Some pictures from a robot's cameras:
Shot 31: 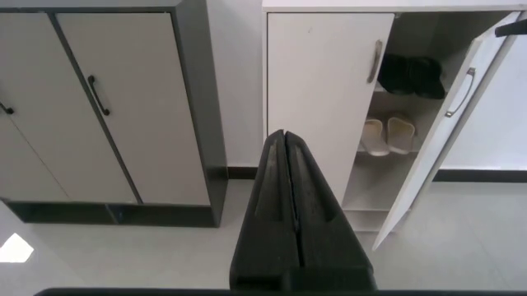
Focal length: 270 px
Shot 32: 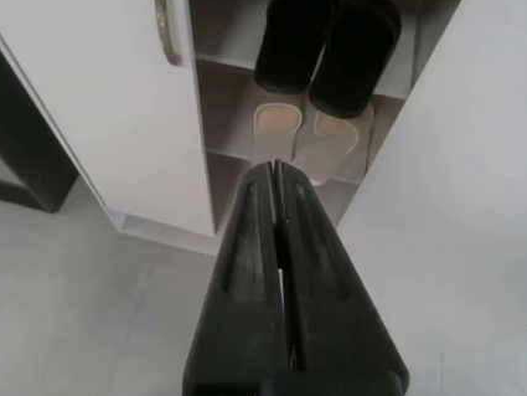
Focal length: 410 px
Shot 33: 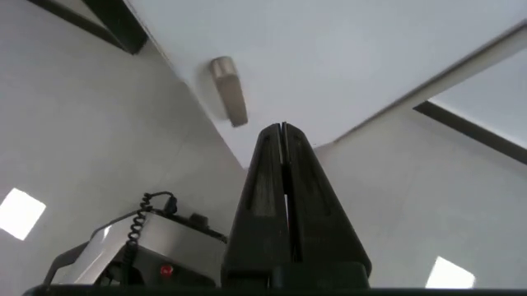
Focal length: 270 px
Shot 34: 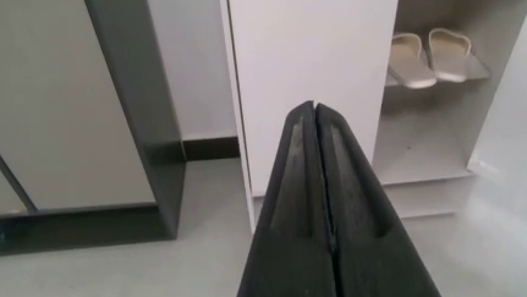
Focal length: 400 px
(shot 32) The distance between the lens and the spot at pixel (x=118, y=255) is 1.14 m.
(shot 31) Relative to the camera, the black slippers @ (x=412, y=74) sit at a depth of 0.80 m.
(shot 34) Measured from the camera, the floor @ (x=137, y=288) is 0.98 m away.
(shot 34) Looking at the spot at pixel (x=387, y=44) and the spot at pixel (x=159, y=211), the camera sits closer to the spot at pixel (x=387, y=44).
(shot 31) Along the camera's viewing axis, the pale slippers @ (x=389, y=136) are 0.95 m out.
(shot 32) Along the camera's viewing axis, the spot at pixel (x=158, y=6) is 0.41 m out.
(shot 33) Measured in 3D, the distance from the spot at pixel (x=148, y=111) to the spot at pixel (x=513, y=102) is 1.17 m.
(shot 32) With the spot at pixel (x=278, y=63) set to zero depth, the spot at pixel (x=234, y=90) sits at 0.25 m.
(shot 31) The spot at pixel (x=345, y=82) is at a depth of 0.69 m.
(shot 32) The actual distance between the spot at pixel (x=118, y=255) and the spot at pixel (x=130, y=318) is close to 0.18 m.
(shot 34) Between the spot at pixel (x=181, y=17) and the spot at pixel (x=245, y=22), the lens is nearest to the spot at pixel (x=245, y=22).
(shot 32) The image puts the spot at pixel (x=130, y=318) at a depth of 1.07 m.
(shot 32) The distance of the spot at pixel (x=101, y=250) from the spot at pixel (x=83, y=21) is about 0.82 m.
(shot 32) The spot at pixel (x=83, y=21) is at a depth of 0.45 m.
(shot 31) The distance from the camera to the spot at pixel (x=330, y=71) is 0.67 m.
